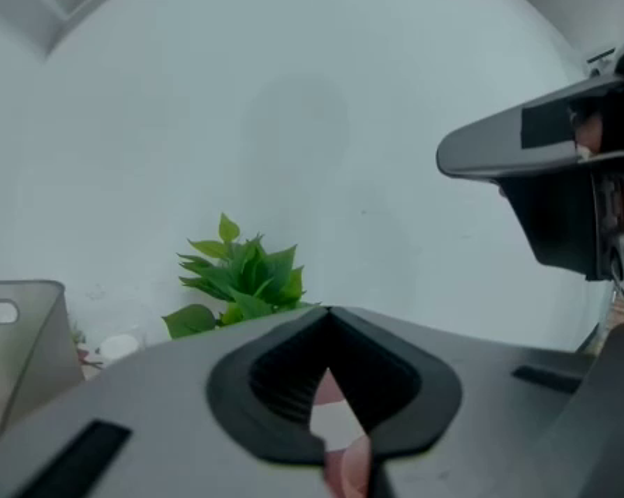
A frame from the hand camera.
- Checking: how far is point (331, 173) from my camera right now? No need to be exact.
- Maybe 16 inches.
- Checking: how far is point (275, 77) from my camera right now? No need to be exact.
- Maybe 14 inches.
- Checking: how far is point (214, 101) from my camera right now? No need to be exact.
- Maybe 14 inches.
